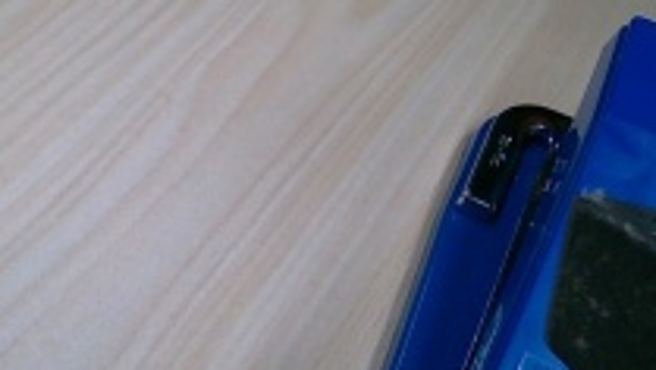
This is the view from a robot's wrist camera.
- How far away from the viewer does the stapler seen at (513, 368) sit?
- 5.6 inches.
- Please determine how far apart the stapler seen at (513, 368) and the spot at (450, 164) are.
- 3.6 inches.
- How far does the spot at (51, 280) sit from the spot at (280, 45)?
- 4.5 inches.
- How much greater is the camera distance to the spot at (440, 89) than to the spot at (51, 280)?
- 2.8 inches.
